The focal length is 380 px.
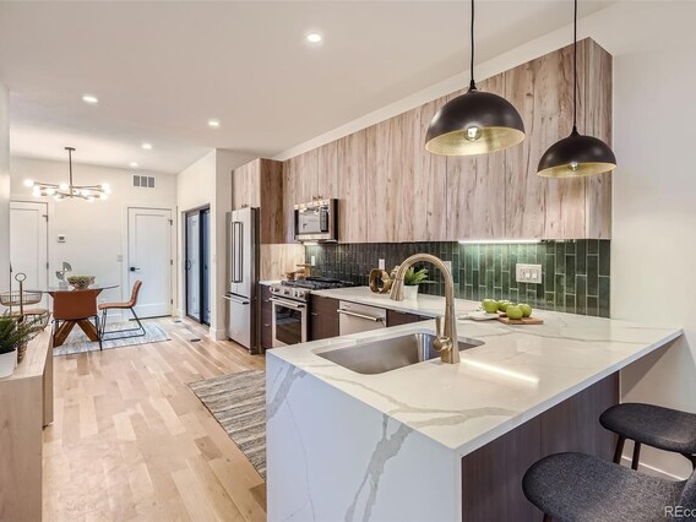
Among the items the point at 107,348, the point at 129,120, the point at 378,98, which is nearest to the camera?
the point at 378,98

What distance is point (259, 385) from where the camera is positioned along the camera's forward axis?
364cm

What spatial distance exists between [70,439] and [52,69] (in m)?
2.76

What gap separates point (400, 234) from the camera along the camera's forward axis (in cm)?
318

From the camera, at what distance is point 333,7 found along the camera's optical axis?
2.18m

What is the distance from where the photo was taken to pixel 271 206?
485 centimetres

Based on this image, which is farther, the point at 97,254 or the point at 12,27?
the point at 97,254

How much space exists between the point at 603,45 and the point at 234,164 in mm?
4595

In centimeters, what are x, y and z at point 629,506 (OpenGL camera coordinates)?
(76, -67, -102)

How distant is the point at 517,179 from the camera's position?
2296mm

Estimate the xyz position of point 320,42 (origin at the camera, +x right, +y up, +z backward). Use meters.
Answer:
(-0.18, 1.46, -2.53)

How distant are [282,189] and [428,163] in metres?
2.52

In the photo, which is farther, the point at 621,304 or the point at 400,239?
the point at 400,239

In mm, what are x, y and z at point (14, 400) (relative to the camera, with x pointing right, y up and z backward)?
(-1399, -583, -1601)

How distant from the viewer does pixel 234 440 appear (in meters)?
2.61

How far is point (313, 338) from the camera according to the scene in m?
3.67

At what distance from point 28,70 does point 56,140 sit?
236cm

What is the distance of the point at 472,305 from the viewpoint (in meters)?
2.74

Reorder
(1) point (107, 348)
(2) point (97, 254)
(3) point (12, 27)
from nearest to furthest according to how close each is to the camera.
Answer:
(3) point (12, 27) → (1) point (107, 348) → (2) point (97, 254)

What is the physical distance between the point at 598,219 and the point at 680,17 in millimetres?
1073

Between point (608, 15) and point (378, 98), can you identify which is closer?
point (608, 15)

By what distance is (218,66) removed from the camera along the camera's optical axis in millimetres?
2881

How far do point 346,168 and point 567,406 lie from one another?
2.84 m
